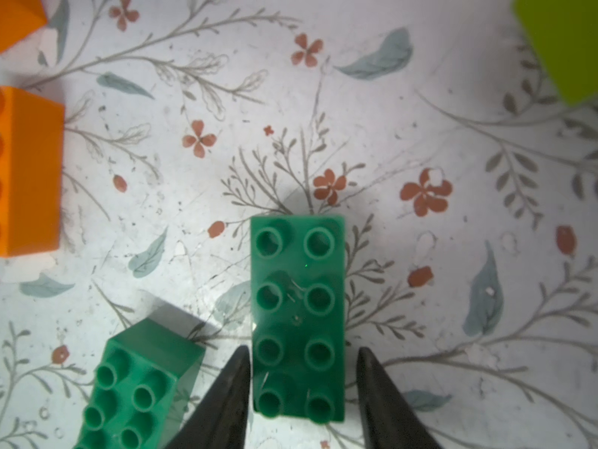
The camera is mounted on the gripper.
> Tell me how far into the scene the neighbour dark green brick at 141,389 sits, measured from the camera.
~9.3 centimetres
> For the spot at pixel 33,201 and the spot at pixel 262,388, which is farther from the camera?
the spot at pixel 33,201
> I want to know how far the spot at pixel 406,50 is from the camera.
~9.1 centimetres
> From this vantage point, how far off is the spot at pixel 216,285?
~10.9 centimetres
